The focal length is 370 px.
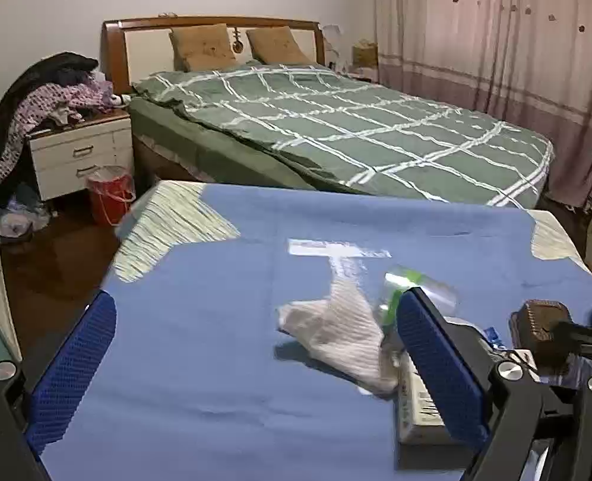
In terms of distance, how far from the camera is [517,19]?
2212 millimetres

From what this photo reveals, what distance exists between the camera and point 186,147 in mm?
1511

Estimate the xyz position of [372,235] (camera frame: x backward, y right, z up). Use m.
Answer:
(-0.454, 0.096, 0.005)

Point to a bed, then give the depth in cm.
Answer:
(343, 125), 159.8 cm

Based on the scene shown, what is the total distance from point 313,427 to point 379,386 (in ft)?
0.21

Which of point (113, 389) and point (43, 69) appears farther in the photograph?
point (43, 69)

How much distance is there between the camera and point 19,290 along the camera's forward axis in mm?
1244

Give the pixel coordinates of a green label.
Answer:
(410,284)

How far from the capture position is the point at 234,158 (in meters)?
1.29

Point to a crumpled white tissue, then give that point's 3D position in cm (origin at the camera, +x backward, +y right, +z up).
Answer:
(338, 332), at (-29.6, 3.6, -7.6)

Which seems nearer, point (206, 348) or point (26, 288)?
point (206, 348)

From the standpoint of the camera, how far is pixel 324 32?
9.779ft

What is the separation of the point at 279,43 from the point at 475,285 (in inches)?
104.59

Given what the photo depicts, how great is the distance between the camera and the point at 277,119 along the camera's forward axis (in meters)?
1.58

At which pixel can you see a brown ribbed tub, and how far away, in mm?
[542,323], 291 mm

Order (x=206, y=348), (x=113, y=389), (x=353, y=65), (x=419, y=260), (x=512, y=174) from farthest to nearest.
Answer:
1. (x=353, y=65)
2. (x=512, y=174)
3. (x=419, y=260)
4. (x=206, y=348)
5. (x=113, y=389)

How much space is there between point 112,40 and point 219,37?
750mm

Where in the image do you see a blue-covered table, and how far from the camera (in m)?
(195,398), 0.247 m

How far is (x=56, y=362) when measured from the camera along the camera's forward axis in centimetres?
7.1

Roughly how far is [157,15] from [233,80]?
2.384ft

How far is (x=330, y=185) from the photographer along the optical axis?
3.492 feet

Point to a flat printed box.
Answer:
[417,406]

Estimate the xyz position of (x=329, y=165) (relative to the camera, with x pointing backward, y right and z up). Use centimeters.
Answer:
(-113.3, 10.7, 23.4)
